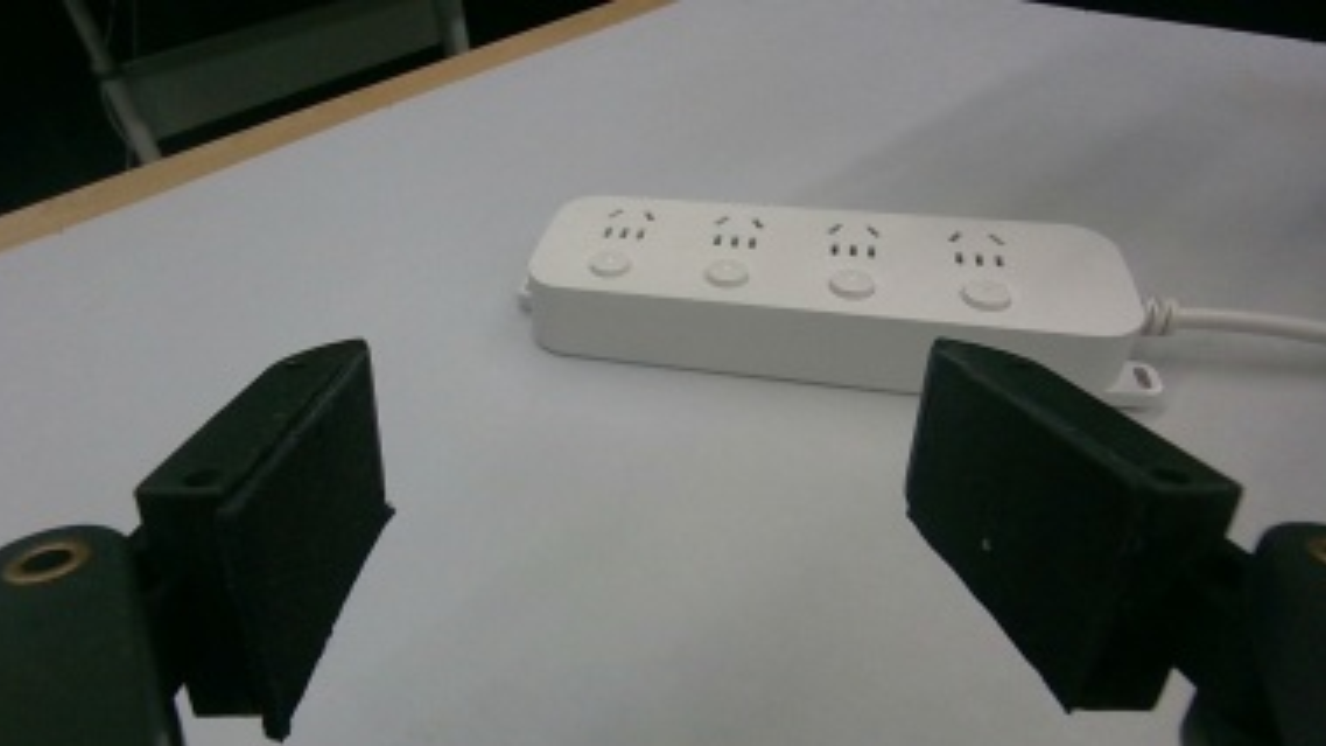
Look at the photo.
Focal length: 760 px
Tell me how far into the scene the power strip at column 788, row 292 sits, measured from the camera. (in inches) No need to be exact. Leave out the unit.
10
